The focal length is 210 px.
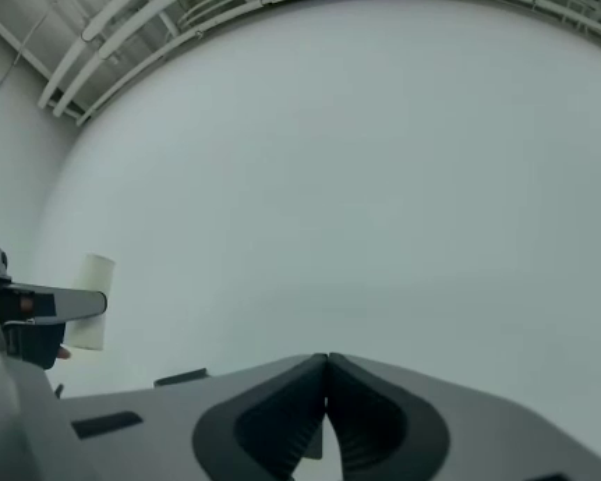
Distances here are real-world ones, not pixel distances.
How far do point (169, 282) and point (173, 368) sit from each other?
0.451 ft

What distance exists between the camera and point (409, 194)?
0.241m

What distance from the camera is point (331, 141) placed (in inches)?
12.17

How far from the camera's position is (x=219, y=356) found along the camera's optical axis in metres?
0.253

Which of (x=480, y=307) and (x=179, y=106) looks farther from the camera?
(x=179, y=106)

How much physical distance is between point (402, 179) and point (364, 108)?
0.541 ft

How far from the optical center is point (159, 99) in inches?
27.20

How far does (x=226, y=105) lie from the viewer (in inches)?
18.27

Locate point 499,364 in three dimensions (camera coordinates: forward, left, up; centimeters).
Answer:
(14.6, -21.1, -13.4)

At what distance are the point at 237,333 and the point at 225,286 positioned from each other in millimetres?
67

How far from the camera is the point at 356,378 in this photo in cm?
7.2

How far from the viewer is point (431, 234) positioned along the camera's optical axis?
21.6 cm

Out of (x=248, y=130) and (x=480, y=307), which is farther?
(x=248, y=130)

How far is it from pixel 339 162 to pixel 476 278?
232 mm

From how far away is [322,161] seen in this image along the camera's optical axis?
30.0 centimetres

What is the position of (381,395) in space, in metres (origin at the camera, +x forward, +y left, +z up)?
(0.057, -0.026, -0.052)

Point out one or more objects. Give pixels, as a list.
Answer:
- tube [91, 335]

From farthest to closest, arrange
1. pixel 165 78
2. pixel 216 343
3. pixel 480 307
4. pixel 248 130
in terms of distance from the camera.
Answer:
pixel 165 78 > pixel 248 130 > pixel 216 343 > pixel 480 307
